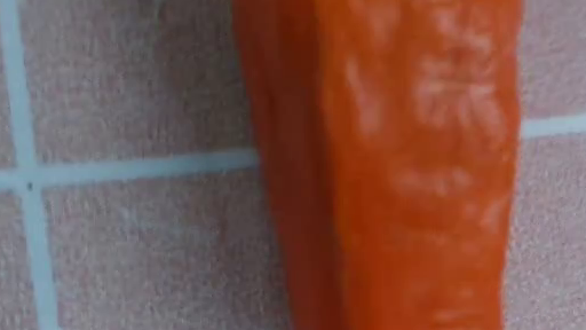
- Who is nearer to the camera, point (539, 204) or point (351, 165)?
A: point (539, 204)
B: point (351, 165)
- B
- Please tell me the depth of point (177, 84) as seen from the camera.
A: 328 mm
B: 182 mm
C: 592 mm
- B
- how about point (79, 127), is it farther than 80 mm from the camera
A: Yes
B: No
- A
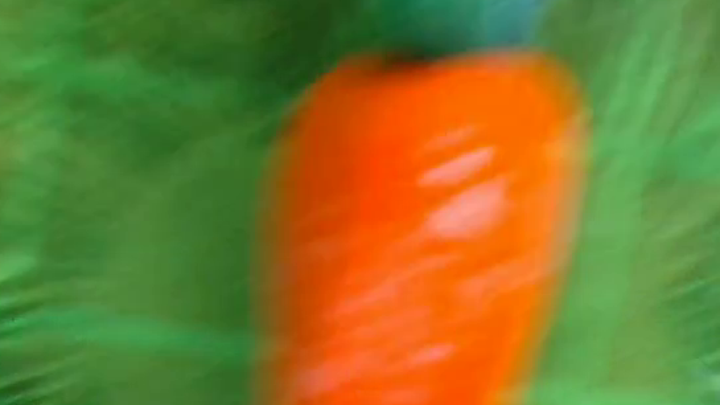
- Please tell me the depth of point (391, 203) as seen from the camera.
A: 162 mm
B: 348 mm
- A
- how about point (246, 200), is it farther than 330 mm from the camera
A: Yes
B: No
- B
